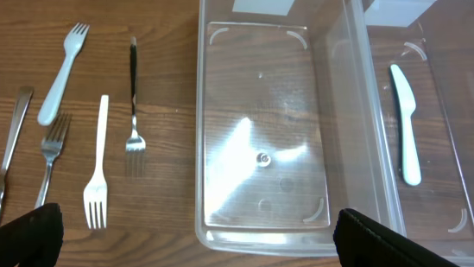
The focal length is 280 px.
Lining my fingers up with the white plastic utensil at pixel (407,104) takes a sideways move of 290 mm to the right.
Measured along the approach axis, the fingertips are short of the white plastic utensil at pixel (407,104) by 288 mm.
